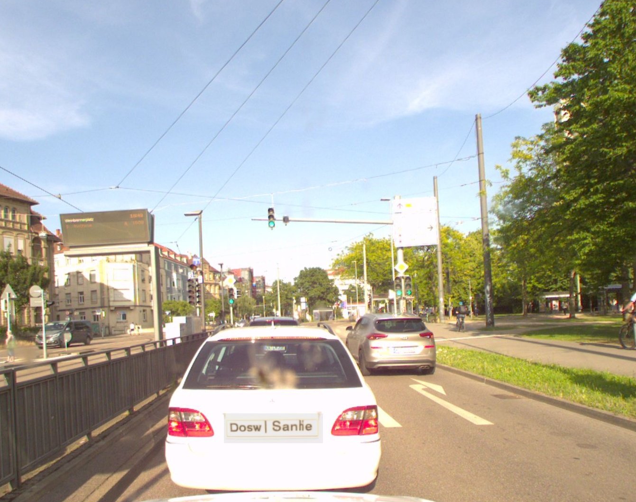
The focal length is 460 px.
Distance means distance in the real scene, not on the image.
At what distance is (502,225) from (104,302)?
6493cm

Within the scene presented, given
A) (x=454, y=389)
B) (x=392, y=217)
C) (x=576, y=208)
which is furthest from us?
(x=392, y=217)

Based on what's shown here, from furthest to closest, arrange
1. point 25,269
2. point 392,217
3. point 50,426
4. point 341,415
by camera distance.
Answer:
1. point 25,269
2. point 392,217
3. point 50,426
4. point 341,415

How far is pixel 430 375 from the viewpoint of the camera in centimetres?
1187

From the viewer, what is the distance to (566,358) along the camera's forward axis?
12600 millimetres

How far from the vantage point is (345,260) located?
70361mm

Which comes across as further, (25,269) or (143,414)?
(25,269)

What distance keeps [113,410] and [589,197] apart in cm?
1560

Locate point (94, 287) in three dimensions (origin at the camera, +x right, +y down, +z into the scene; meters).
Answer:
(-36.79, 5.92, 71.84)

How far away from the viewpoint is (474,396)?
880cm

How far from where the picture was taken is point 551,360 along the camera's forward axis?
39.9ft

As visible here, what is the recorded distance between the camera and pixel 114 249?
8.37m

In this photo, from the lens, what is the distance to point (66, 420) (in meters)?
4.16

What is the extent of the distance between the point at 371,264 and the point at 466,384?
5904 centimetres

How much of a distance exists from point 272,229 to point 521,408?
13.4 metres

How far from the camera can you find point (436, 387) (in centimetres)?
981

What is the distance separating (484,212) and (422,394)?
2463 centimetres

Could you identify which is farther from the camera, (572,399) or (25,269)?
(25,269)

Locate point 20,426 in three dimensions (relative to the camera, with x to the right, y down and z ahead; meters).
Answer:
(-2.44, 1.40, 3.37)

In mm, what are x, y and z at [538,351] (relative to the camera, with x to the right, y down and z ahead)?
(6670, 3099, 14609)

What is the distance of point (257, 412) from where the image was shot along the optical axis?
3275mm

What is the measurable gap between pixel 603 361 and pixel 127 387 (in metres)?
10.9

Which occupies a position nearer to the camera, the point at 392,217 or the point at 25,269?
the point at 392,217
